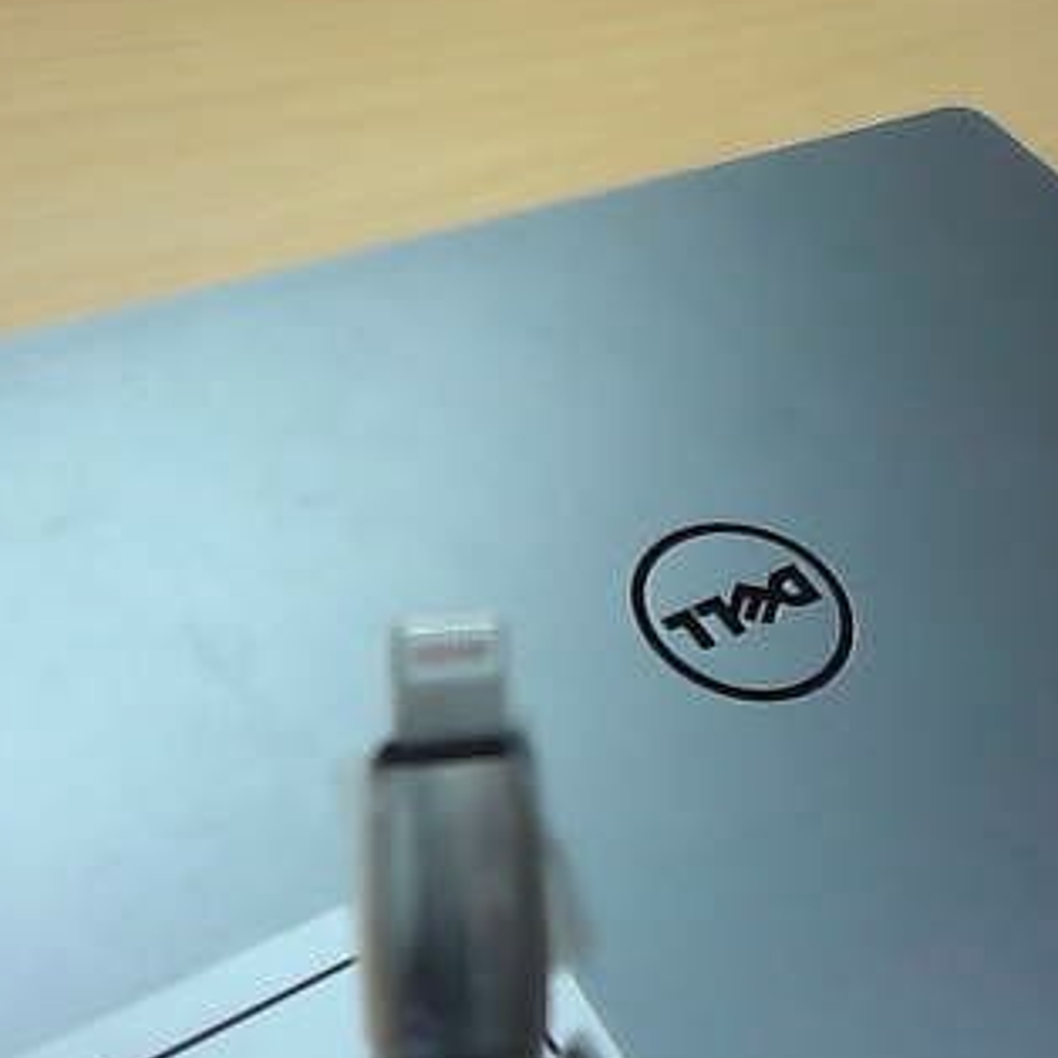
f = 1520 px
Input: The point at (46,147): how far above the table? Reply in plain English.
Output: Measured up from the table, the point at (46,147) is at 0 millimetres.
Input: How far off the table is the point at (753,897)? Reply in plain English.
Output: Relative to the table, the height of the point at (753,897) is 20 millimetres.
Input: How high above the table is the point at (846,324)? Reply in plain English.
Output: Relative to the table, the height of the point at (846,324) is 22 millimetres.
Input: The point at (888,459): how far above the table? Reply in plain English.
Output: Measured up from the table, the point at (888,459) is at 21 millimetres.
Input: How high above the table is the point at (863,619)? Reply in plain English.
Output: The point at (863,619) is 21 millimetres above the table.
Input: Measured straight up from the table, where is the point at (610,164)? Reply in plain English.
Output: Relative to the table, the height of the point at (610,164) is 0 millimetres.
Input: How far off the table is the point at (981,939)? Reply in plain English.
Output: Relative to the table, the height of the point at (981,939) is 20 millimetres.
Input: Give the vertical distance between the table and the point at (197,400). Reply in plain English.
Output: Measured up from the table, the point at (197,400) is at 22 millimetres.
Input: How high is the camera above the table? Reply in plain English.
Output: The camera is 223 millimetres above the table.
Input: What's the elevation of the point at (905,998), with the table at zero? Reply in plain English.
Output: Measured up from the table, the point at (905,998) is at 20 millimetres.
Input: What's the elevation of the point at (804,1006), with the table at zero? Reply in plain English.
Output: The point at (804,1006) is 21 millimetres above the table.
